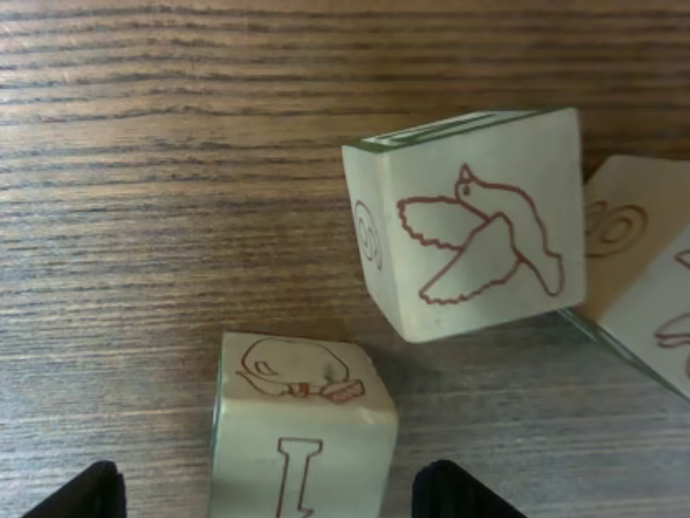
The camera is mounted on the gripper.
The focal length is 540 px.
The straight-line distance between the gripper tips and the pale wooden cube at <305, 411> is 1.8 centimetres.
